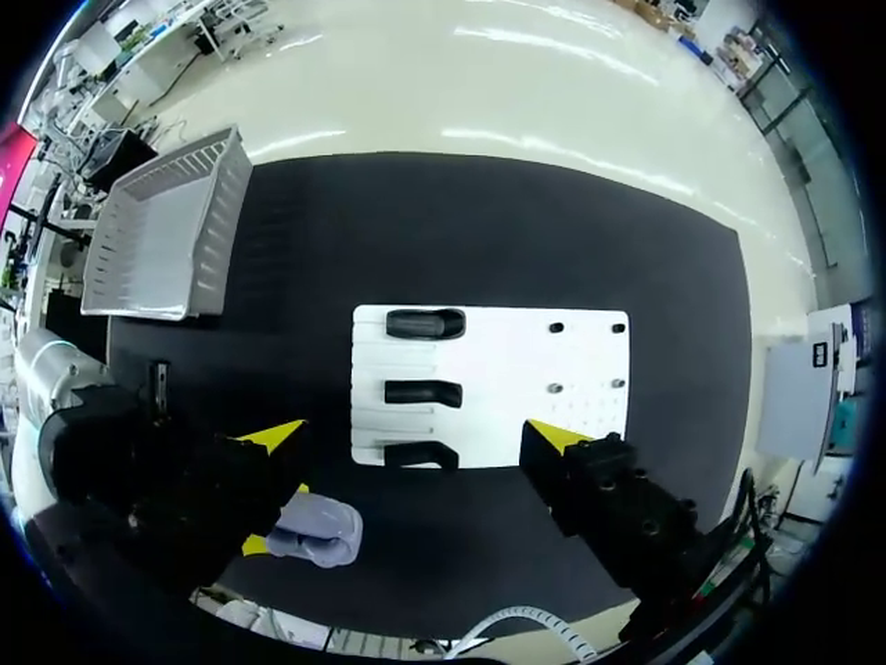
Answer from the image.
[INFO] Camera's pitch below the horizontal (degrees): 84°
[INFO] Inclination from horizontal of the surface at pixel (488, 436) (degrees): 0°
